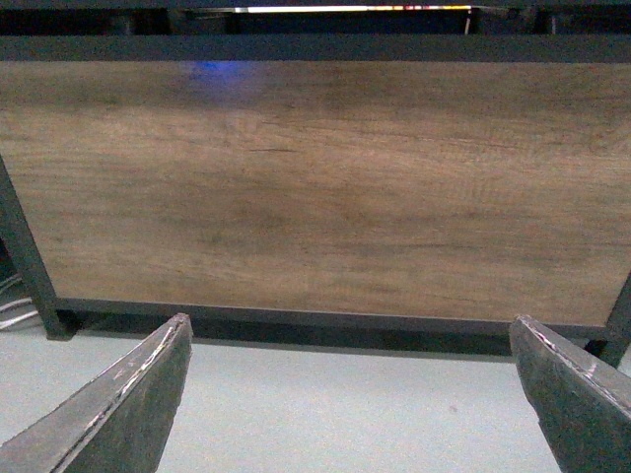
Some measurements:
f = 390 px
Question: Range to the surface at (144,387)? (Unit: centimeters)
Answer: 7.8 cm.

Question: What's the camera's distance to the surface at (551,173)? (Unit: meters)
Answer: 0.516 m.

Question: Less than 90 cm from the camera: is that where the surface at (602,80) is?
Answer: Yep.

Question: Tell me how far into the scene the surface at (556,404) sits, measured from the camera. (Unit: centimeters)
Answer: 8.3 cm.

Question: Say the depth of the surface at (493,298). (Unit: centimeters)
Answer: 63.0 cm.

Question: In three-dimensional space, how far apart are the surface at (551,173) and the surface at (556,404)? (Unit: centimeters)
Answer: 52.0 cm.

